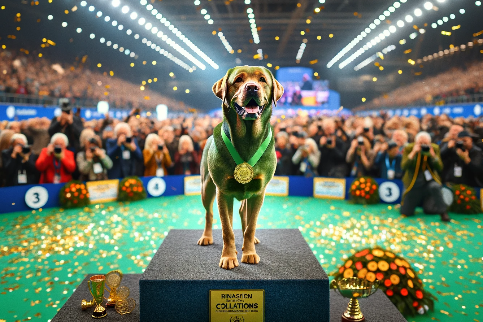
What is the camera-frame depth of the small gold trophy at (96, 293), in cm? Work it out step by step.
Edge pixels: (96, 274), (98, 317)
Physical size across the line of sight ≈ 30.1 cm
Apparent size = √((98 − 96)² + (317 − 274)²) = 43 px
Focal length ≈ 330 px
Depth = focal length × physical size / apparent size = 330 × 30.1 / 43 = 231.0 cm
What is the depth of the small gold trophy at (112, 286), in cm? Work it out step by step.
Edge pixels: (114, 270), (114, 306)
Physical size across the line of sight ≈ 26.5 cm
Apparent size = 306 − 270 = 36 px
Depth = focal length × physical size / apparent size = 330 × 26.5 / 36 = 242.9 cm
